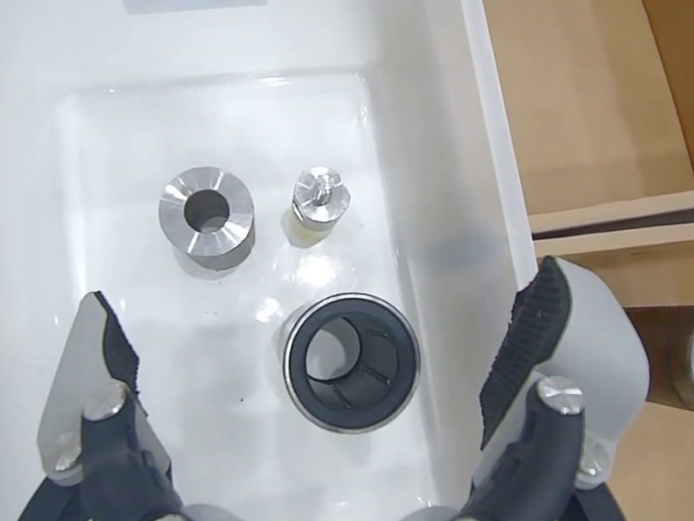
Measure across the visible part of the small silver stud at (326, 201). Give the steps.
Physical size: about 2.5 cm
Opposite edges: (294, 186), (345, 211)
Size in the image = sqrt((345 - 294)^2 + (211 - 186)^2) = 57 px
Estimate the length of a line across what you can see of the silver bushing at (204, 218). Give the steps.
Physical size: about 3.7 cm
Opposite edges: (159, 218), (253, 218)
Size in the image = 253 - 159 = 94 px
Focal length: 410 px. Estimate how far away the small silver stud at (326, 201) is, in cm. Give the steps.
Distance = focal length * physical size / size in the image = 410 * 2.5 / 57 = 18.0 cm
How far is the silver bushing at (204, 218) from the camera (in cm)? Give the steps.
Distance = focal length * physical size / size in the image = 410 * 3.7 / 94 = 16.1 cm
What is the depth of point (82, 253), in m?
0.206
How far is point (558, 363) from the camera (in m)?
0.079
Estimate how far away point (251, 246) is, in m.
0.213
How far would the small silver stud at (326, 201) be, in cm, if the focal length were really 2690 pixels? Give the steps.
Distance = focal length * physical size / size in the image = 2690 * 2.5 / 57 = 118.0 cm
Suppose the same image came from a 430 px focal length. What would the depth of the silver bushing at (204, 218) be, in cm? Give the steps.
Distance = focal length * physical size / size in the image = 430 * 3.7 / 94 = 16.9 cm
